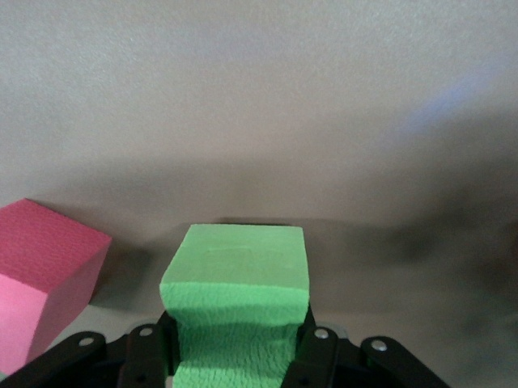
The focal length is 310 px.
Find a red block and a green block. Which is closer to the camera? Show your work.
Red block: pixel (53, 255), depth ~ 16.1 cm
Green block: pixel (235, 286), depth ~ 12.2 cm
Compare the depths: 12.2 < 16.1
Answer: green block
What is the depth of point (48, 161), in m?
0.18
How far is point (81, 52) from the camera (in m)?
0.16
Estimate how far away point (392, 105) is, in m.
0.16
